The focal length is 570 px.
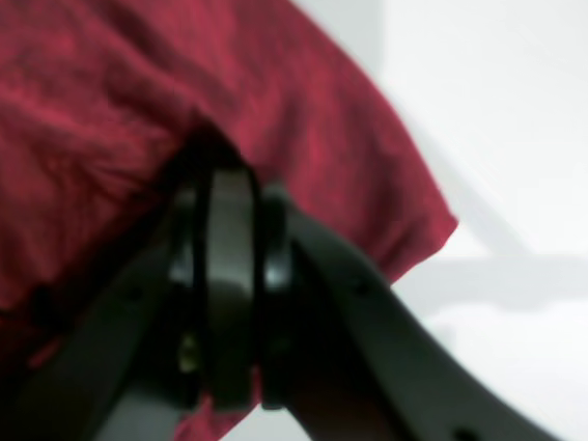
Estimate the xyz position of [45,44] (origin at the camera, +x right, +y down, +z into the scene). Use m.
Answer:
(-0.055, -0.039, 0.120)

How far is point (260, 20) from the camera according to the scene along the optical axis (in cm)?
12.9

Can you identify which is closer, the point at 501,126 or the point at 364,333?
the point at 364,333

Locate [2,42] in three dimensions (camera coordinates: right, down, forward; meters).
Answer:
(-0.064, -0.039, 0.119)

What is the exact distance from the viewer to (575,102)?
15.8 cm

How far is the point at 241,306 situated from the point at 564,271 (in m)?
0.104

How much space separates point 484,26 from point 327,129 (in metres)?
0.057

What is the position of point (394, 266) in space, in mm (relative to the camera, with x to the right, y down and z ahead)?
(23, 11, 134)

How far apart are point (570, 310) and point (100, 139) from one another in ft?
0.430

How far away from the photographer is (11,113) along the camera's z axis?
0.120m

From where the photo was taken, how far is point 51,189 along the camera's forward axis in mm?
124

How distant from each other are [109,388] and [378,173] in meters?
0.085

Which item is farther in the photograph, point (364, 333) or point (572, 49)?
point (572, 49)

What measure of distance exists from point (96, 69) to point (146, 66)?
0.036 feet

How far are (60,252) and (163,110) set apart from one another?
0.130ft

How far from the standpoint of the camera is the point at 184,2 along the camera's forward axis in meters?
0.125

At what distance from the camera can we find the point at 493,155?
0.513ft

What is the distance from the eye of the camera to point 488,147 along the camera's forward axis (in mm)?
156

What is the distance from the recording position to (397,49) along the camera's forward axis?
15.2 cm

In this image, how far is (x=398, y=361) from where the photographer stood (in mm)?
71
